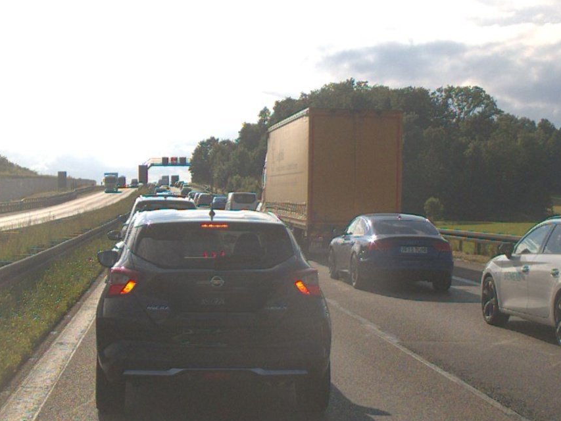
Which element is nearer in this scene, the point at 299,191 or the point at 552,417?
the point at 552,417

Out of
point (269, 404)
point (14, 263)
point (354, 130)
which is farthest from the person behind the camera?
point (354, 130)

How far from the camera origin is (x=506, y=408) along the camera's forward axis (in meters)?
8.22

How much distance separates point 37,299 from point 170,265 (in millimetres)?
6850

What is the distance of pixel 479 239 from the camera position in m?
32.4

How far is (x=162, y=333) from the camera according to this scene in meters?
7.45

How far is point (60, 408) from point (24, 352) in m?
2.48

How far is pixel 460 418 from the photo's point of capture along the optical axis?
7778 mm

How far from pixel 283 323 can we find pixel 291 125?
25.1 m

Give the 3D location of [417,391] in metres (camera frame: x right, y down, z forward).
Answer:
(1.13, 1.43, 8.90)

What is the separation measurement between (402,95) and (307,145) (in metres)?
2.86

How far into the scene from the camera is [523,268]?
13.4 m

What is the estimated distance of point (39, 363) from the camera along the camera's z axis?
33.3 ft

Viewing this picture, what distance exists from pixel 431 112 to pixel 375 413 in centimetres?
2136

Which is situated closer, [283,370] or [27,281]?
[283,370]

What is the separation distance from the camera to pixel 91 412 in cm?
783

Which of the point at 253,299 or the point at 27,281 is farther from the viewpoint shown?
the point at 27,281

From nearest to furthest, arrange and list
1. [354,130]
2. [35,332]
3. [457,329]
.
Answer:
[35,332] → [457,329] → [354,130]

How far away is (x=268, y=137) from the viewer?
1503 inches

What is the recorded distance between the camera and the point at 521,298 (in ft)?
44.1

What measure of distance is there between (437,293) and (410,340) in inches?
278

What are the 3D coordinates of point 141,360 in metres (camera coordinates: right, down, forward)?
(-0.98, 1.00, 7.44)

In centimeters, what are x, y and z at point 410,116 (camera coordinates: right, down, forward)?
(349, -242, 2891)
